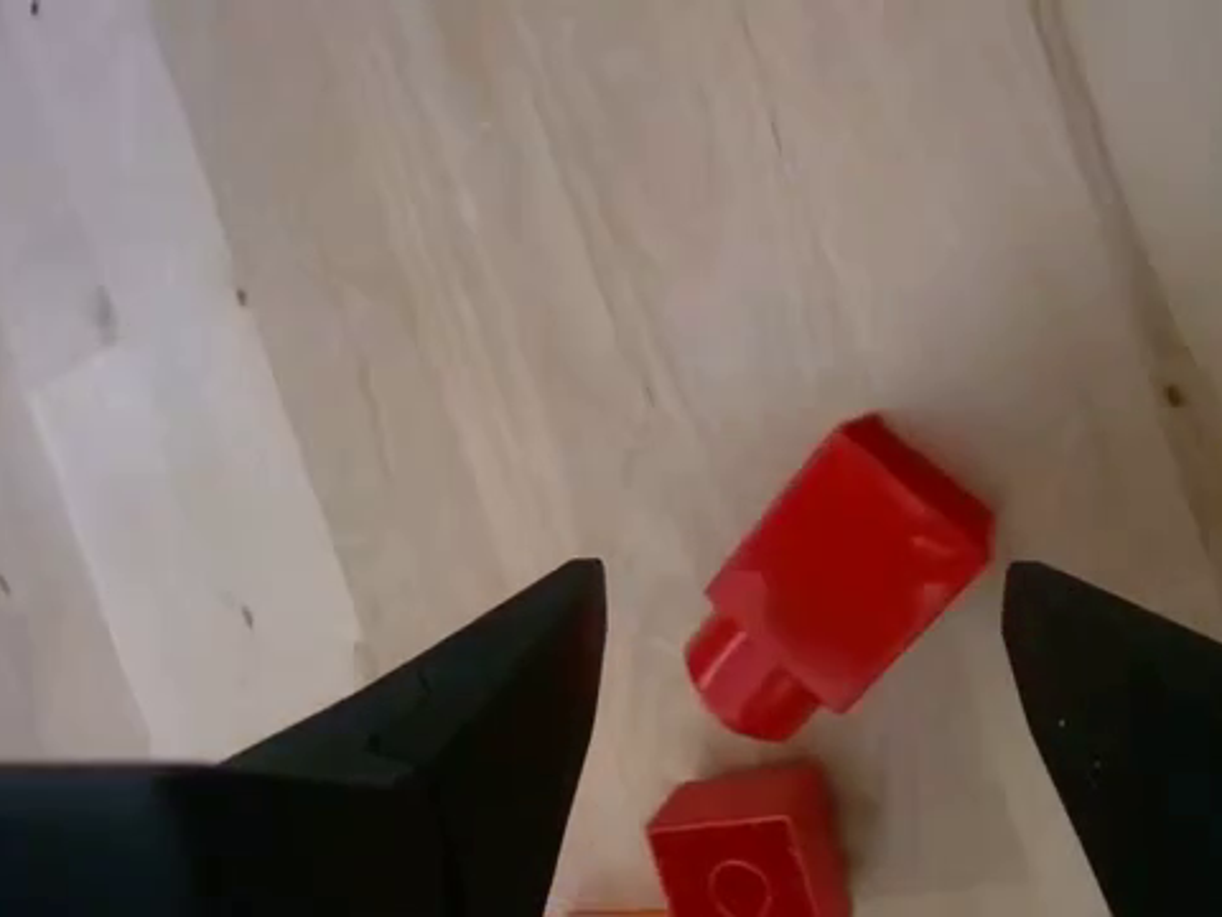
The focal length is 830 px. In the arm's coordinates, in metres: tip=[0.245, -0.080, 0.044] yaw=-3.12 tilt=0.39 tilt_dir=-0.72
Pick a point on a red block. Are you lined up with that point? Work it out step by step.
Red block: at (739, 829)
Spot straight below the gripper: (835, 572)
Offset right in the image ≈ -0.019 m
Offset up in the image ≈ -0.053 m
Image right, in the arm's axes = (cos(yaw), sin(yaw)) = (cos(-3.12), sin(-3.12)) = (-1.000, -0.022)
Image up, in the arm's axes = (-sin(yaw), cos(yaw)) = (0.022, -1.000)
Move = offset right * image right + offset up * image up = -0.019 * (-1.000, -0.022) + (-0.053) * (0.022, -1.000) = (0.018, 0.053) m
Target = tip + move = (0.245, -0.080) + (0.018, 0.053) = (0.263, -0.027) m
Distance to move = sqrt(0.018^2 + 0.053^2) = 0.056 m
Lined up (within 0.02 m)? 0.056 >= 0.02, so no
